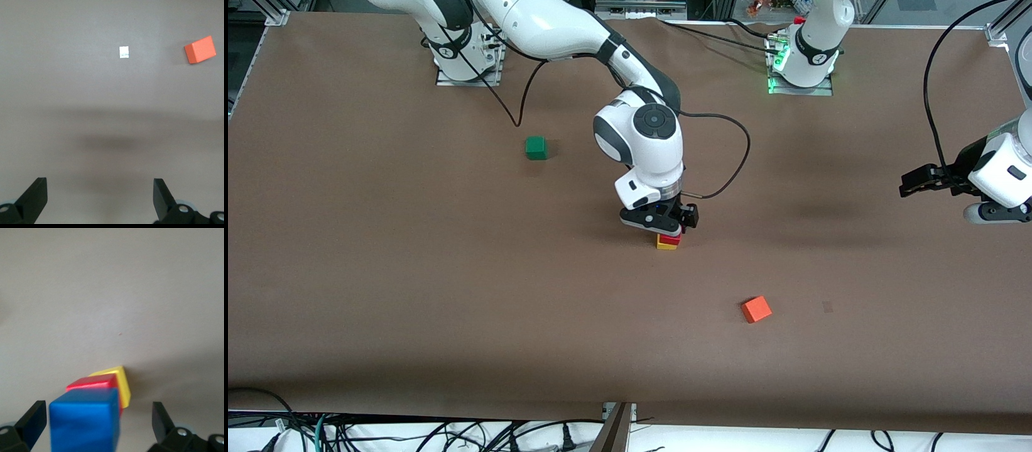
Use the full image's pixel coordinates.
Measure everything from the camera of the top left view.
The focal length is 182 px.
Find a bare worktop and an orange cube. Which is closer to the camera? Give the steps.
Bare worktop: pixel (54, 93), depth: about 50.9 cm
Orange cube: pixel (199, 49), depth: about 43.5 cm
Comparison: 43.5 < 50.9
Closer: orange cube
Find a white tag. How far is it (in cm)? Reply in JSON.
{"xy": [124, 52], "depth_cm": 48.5}
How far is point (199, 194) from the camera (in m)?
0.572
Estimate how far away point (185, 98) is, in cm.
51.0
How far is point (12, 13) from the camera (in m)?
0.467
